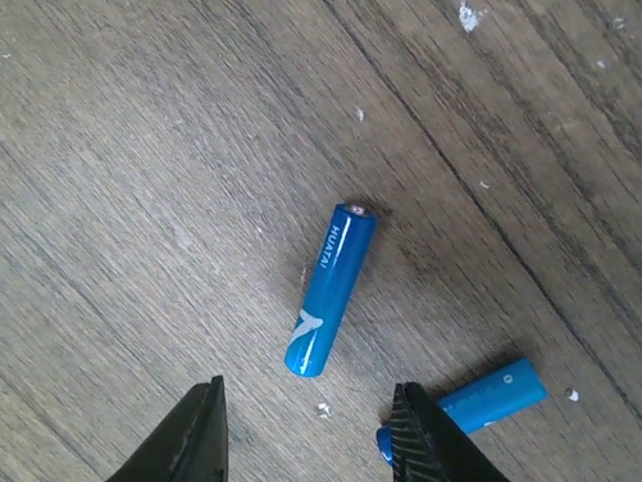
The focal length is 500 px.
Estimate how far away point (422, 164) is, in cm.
11.5
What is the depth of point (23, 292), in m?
0.138
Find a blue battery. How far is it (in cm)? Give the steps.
Position in the image: (345, 246)
Opposite edges: (300, 374), (359, 205)
Size in the image = sqrt((359 - 300)**2 + (374 - 205)**2) = 179 px
Physical size ~ 4.4 cm
Depth = focal length * physical size / size in the image = 500 * 4.4 / 179 = 12.3 cm
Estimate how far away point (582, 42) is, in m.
0.105
